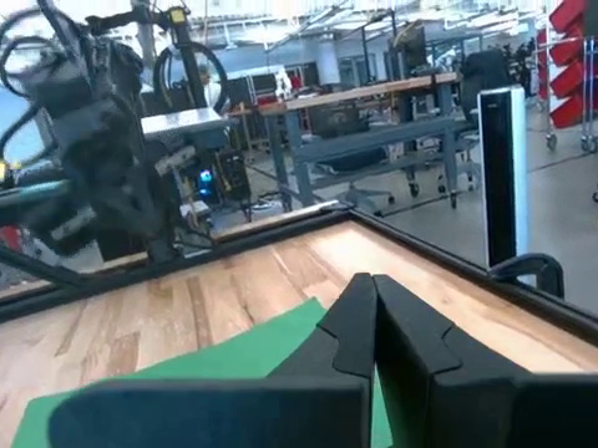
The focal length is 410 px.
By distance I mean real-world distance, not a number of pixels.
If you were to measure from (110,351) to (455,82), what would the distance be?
3207 mm

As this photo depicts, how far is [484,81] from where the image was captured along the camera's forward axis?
3410 mm

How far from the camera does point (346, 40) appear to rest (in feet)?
14.679

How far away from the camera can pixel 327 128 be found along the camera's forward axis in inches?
122.73

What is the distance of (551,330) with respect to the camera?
0.377 metres

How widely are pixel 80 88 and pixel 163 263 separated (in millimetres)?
379

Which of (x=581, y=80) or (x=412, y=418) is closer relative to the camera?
(x=412, y=418)

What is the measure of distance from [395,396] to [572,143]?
5.139 meters

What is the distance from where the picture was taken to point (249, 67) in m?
4.522

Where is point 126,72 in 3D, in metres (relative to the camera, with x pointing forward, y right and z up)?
(0.696, -0.283, 0.250)

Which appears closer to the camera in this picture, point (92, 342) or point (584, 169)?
point (92, 342)

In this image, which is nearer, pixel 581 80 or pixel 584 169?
pixel 584 169

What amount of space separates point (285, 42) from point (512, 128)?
3652 millimetres

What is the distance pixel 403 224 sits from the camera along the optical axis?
3153 mm

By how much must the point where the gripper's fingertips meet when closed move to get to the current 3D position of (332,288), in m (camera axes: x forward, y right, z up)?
(0.454, 0.027, -0.070)

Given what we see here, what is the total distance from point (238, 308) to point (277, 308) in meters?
0.058

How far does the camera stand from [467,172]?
359.1 centimetres

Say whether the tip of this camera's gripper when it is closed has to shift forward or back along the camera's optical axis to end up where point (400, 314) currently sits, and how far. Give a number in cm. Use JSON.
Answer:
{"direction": "back", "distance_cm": 2.8}

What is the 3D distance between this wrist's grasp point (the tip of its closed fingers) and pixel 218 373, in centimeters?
36.3

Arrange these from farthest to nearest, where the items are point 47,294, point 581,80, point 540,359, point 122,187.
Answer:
point 581,80, point 47,294, point 122,187, point 540,359

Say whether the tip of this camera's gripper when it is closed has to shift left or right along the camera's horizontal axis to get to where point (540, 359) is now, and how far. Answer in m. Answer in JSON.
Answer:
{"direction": "right", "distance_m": 0.197}

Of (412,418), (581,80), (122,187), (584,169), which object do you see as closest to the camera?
(412,418)

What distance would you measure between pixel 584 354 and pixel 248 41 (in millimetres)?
4666

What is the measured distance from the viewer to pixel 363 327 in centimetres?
7.4

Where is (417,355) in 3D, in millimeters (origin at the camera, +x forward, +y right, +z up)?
(65, 20, -22)

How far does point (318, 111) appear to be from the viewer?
10.123ft

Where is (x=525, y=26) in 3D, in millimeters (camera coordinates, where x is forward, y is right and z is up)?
(4375, 2556, 2233)
